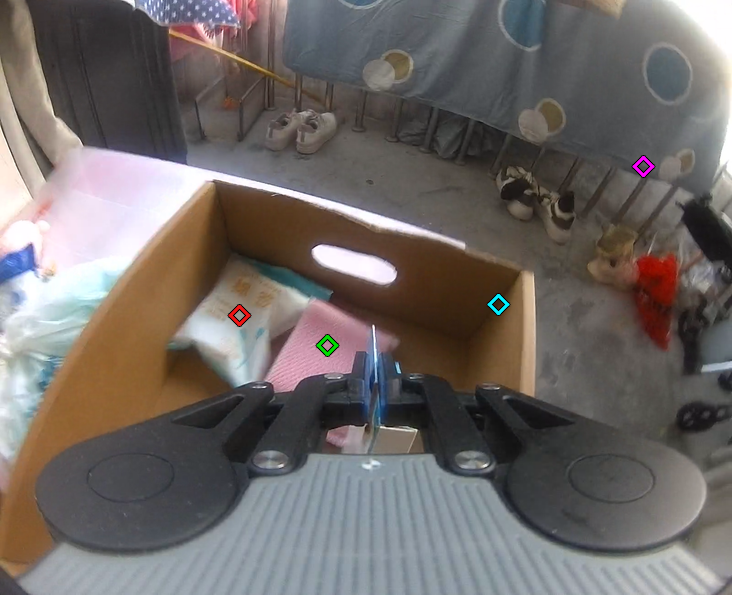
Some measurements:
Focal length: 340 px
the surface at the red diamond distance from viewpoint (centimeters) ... 30.8
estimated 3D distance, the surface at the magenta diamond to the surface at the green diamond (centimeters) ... 133.2
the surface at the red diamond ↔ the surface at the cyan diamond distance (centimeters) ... 24.3
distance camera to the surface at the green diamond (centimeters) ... 31.0
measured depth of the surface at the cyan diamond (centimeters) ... 29.7
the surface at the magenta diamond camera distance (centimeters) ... 92.0
